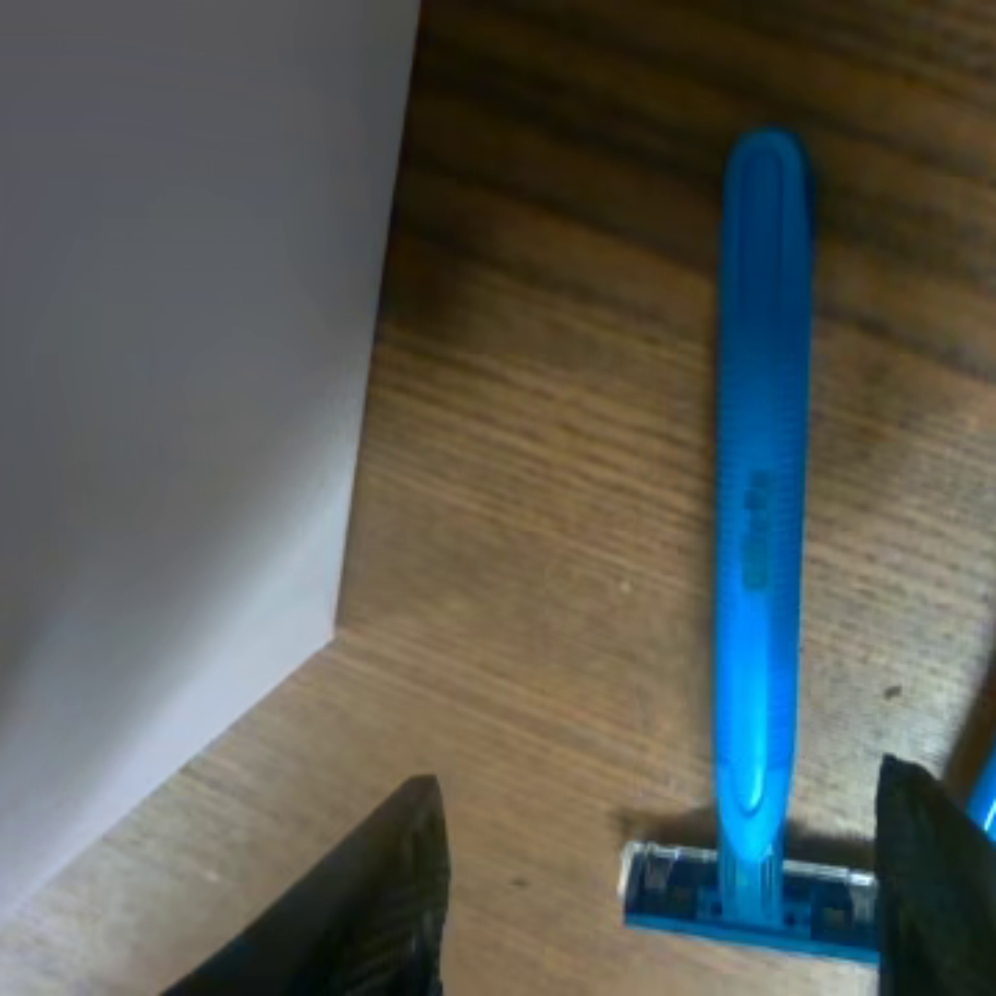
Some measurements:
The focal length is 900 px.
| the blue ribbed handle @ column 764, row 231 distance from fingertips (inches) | 2.7 |
